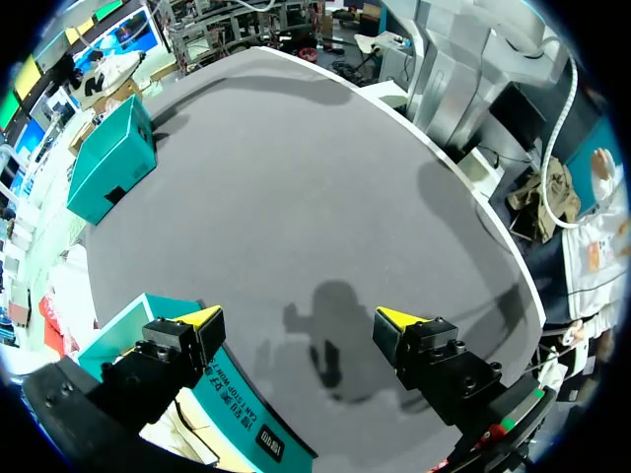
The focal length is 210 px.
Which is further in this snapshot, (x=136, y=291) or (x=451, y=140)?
(x=451, y=140)

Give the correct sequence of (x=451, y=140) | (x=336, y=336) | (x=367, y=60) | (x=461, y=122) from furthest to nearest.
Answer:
1. (x=367, y=60)
2. (x=451, y=140)
3. (x=461, y=122)
4. (x=336, y=336)

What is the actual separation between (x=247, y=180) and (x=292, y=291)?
23.7 centimetres

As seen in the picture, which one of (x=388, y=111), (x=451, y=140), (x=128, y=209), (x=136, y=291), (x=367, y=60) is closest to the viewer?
(x=136, y=291)

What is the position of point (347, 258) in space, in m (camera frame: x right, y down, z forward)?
(0.067, 0.040, 0.344)

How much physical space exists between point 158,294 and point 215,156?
1.104 feet

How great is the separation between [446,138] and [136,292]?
3.682ft

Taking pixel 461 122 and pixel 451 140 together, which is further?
pixel 451 140

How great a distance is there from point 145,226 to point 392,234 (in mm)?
538

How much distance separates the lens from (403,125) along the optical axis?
45.7 centimetres

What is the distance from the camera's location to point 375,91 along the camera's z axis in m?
0.86

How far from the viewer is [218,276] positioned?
340 mm

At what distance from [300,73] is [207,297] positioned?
735 mm

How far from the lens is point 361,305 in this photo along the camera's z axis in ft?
1.03

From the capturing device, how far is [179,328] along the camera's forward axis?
6.7cm

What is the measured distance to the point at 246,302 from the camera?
324 millimetres

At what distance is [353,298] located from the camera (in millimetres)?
320

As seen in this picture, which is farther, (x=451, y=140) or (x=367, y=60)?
(x=367, y=60)

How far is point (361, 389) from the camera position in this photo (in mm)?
263

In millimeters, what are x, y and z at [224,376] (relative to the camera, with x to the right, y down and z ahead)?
(-121, 207, 233)

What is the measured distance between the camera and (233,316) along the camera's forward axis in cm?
31.6

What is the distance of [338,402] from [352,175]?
0.42 meters

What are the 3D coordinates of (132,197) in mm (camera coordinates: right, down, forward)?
(-481, -102, 417)
